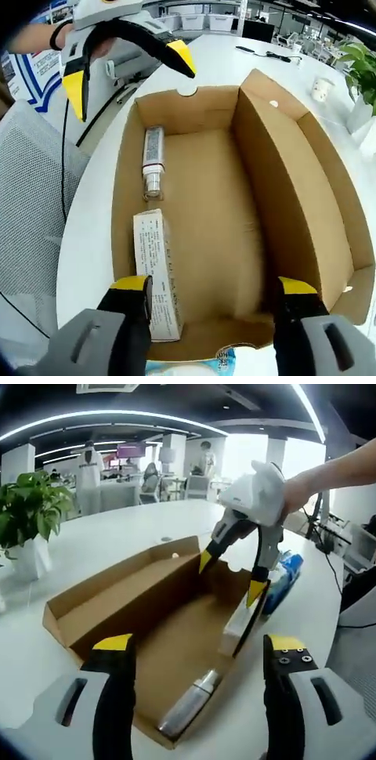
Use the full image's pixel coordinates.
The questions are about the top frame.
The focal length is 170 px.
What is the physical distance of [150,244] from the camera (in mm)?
134

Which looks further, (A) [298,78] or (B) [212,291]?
(A) [298,78]

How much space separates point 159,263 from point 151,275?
13mm

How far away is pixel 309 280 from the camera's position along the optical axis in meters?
0.092

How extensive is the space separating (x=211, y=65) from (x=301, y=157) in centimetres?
47.3

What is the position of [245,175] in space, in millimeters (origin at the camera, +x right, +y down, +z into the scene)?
(82, -19, 228)

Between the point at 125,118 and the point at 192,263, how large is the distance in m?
0.313

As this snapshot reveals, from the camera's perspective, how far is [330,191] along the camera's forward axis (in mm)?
178

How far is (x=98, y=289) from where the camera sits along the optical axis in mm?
170

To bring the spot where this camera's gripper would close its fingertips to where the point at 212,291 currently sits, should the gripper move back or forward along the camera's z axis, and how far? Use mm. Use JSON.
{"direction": "forward", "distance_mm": 40}

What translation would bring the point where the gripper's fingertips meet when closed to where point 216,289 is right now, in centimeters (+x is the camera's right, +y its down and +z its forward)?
(-0.1, 4.9, 4.1)

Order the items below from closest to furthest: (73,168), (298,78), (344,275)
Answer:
1. (344,275)
2. (73,168)
3. (298,78)

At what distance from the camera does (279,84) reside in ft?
0.641

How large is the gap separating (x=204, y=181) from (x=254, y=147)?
82mm

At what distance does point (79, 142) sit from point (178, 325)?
192.7 centimetres

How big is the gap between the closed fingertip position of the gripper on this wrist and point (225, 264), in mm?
61

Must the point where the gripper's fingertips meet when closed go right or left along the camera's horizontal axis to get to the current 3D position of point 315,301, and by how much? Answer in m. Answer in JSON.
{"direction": "right", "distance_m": 0.037}

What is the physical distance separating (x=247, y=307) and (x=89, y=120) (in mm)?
2081

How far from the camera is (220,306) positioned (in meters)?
0.150

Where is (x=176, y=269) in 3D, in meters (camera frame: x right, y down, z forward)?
(-0.016, 0.095, 0.176)

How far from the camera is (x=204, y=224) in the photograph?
200 mm

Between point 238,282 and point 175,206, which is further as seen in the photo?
point 175,206

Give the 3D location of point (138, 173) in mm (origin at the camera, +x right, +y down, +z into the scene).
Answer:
(-64, -19, 205)

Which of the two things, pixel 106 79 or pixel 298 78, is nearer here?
pixel 298 78

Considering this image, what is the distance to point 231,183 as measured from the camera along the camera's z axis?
22.4 centimetres

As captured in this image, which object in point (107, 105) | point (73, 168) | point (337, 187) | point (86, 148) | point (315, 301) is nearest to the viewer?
point (315, 301)

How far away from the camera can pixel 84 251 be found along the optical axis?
0.196 meters
